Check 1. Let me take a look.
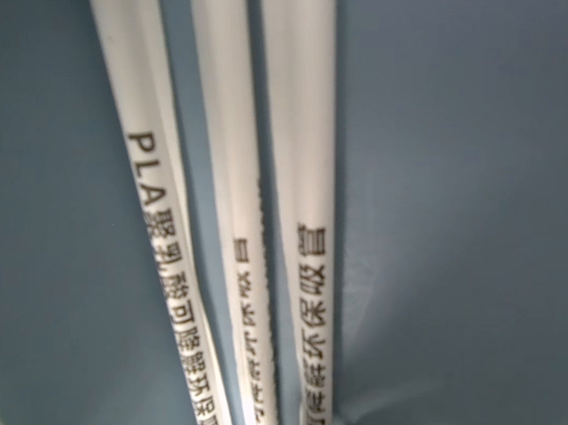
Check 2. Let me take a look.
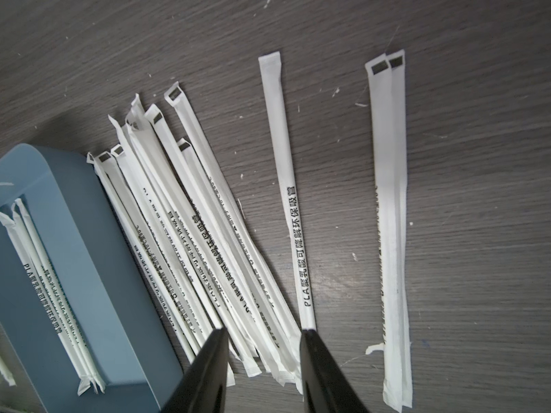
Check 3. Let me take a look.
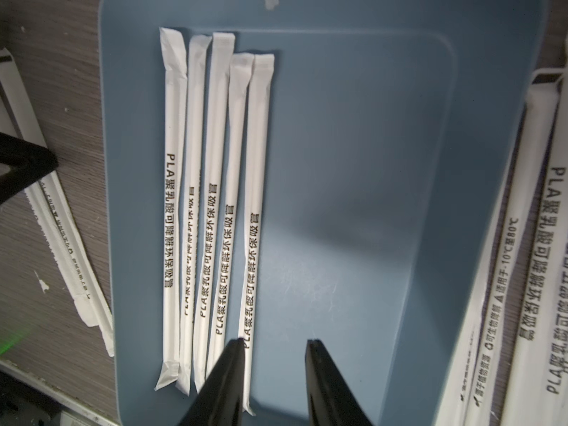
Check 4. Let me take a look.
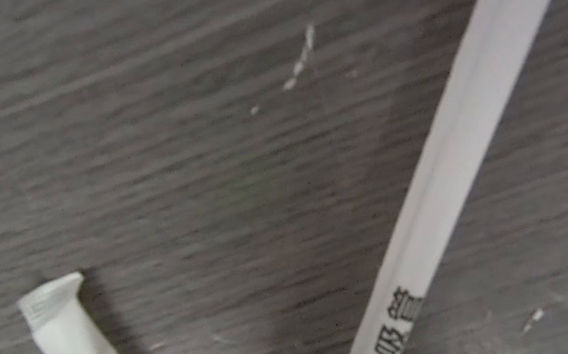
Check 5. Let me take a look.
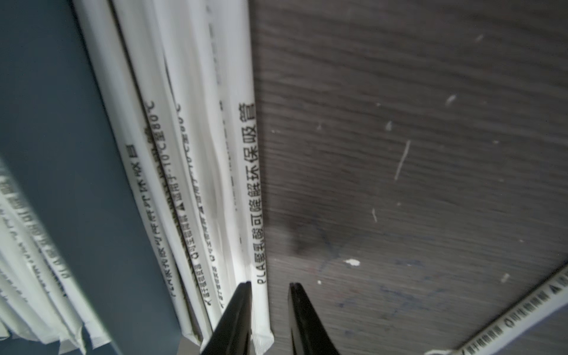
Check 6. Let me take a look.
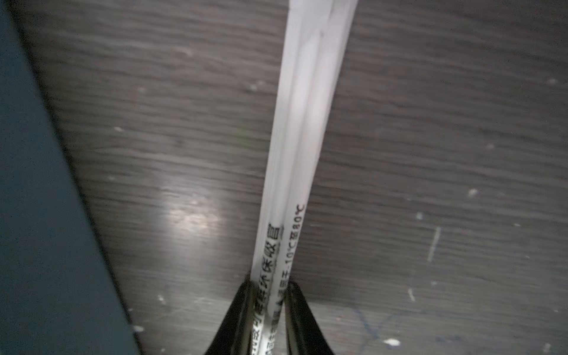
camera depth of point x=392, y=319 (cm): 9.9
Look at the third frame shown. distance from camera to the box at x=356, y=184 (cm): 13.9
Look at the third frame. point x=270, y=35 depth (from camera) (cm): 13.2
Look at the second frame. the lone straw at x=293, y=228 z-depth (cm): 17.7
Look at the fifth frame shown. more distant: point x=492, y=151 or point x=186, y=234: point x=186, y=234
